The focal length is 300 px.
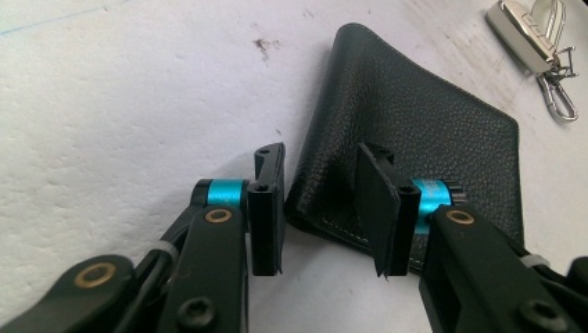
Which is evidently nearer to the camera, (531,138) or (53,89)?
(53,89)

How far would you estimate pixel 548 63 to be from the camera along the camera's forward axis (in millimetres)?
224

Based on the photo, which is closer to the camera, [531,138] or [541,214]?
[541,214]

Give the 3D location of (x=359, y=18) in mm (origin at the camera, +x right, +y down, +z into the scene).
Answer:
(38, -86, 174)

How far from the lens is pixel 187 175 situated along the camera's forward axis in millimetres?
101

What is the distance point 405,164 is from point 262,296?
7.3 cm

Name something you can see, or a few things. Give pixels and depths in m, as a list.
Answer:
- black leather wallet (416, 131): 0.133 m

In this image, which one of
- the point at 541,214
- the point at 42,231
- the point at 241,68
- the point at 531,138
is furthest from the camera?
the point at 531,138

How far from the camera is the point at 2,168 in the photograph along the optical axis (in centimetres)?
8.1

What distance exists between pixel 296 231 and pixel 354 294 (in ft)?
0.104

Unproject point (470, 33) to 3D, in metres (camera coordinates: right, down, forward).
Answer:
(0.134, -0.100, 0.226)

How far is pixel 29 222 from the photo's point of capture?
0.260 ft

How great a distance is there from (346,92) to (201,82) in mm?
57

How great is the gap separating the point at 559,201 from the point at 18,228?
0.878 ft

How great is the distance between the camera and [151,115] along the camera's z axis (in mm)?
103

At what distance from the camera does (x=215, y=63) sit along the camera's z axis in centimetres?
12.2

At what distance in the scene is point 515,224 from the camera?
134mm

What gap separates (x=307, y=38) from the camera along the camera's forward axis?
150 millimetres
